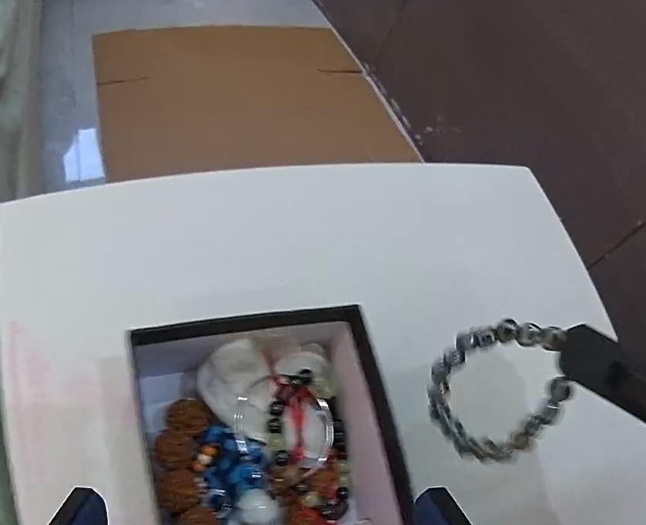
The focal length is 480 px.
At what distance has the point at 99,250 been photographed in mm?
259

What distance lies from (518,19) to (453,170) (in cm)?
62.6

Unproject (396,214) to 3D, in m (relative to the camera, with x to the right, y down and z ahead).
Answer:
(0.054, -0.036, 0.346)

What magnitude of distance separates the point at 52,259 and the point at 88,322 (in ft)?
0.161

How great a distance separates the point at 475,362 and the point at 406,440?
78 millimetres

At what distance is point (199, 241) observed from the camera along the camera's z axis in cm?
28.3

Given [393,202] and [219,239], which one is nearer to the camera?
[219,239]

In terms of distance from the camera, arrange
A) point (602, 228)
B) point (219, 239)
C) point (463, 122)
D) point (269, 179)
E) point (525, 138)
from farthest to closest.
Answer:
point (463, 122)
point (525, 138)
point (602, 228)
point (269, 179)
point (219, 239)

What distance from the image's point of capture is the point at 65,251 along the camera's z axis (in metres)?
0.252

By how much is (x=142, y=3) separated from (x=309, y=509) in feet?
4.820

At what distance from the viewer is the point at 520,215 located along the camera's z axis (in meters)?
0.394

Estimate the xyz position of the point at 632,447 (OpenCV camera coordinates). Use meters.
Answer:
(0.260, 0.131, 0.307)

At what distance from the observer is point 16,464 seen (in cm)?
18.1

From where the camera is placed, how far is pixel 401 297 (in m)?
0.308

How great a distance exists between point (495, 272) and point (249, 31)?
1166mm

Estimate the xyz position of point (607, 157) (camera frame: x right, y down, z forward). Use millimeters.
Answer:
(475, -199, 683)

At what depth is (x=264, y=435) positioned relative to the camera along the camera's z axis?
20.1cm

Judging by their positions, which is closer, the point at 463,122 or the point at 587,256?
the point at 587,256

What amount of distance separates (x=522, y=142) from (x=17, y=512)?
3.083ft

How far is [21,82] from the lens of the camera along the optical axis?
20.66 inches

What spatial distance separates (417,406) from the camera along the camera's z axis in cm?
27.1

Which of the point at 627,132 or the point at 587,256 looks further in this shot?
the point at 587,256

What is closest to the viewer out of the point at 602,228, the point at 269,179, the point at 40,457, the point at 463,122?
the point at 40,457
